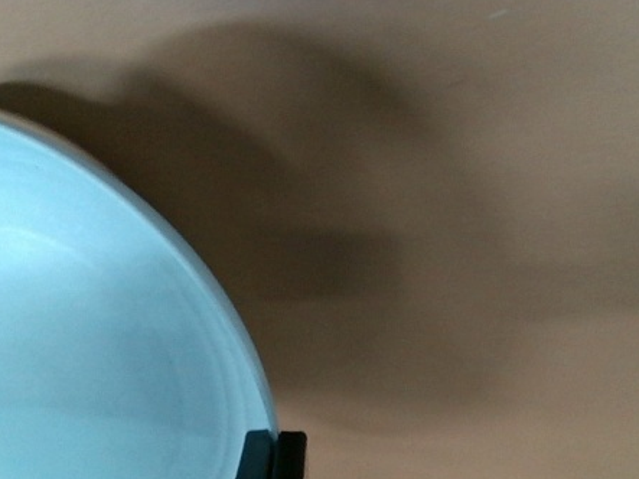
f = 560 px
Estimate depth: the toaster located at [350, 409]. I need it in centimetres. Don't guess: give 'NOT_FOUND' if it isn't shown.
NOT_FOUND
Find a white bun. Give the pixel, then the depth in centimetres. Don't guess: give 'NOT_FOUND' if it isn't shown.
NOT_FOUND
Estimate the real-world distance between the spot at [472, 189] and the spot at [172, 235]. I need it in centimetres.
10.6 cm
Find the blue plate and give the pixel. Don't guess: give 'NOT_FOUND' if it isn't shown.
[23, 341]
